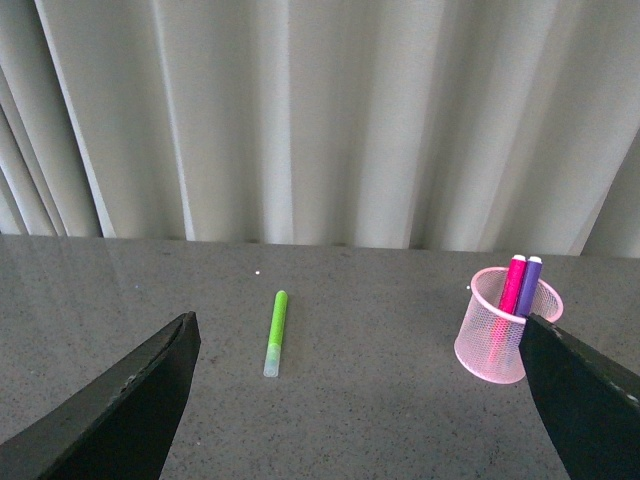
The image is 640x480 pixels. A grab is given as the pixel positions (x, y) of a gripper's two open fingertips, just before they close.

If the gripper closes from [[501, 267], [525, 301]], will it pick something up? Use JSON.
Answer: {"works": true}

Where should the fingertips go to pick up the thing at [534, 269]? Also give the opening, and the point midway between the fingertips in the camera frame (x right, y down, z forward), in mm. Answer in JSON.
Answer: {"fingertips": [[465, 254], [540, 302]], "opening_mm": 90, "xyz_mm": [177, 30, 389]}

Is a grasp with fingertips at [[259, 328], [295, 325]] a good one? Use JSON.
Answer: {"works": true}

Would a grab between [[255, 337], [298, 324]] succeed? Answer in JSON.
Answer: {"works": true}

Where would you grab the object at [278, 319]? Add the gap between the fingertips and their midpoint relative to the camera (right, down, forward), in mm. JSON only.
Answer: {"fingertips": [[262, 328], [291, 330]], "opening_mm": 35, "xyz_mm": [-51, 101, 485]}

